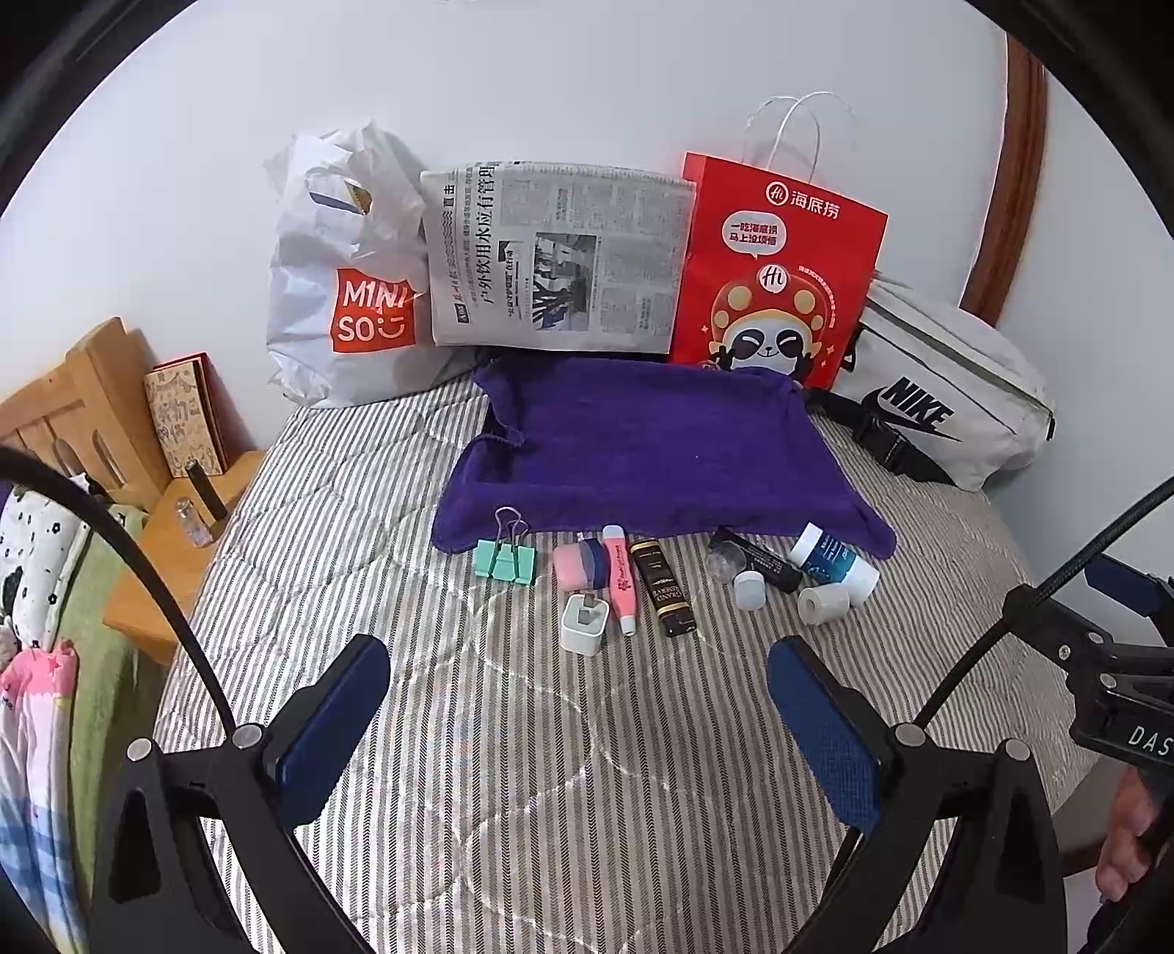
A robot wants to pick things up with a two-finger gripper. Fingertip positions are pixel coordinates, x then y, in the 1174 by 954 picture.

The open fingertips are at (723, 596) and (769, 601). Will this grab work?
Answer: Yes

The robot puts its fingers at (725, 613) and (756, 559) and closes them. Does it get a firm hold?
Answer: No

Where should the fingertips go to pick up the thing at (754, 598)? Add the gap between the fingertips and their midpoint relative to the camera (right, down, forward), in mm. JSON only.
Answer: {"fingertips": [[719, 578], [773, 613]], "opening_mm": 49, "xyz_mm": [122, 62, 310]}

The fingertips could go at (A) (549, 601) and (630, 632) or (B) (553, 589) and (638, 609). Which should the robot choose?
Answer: A

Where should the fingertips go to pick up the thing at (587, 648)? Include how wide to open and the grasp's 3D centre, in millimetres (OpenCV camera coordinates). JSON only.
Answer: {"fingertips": [[549, 619], [619, 640]], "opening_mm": 48, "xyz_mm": [3, 77, 284]}

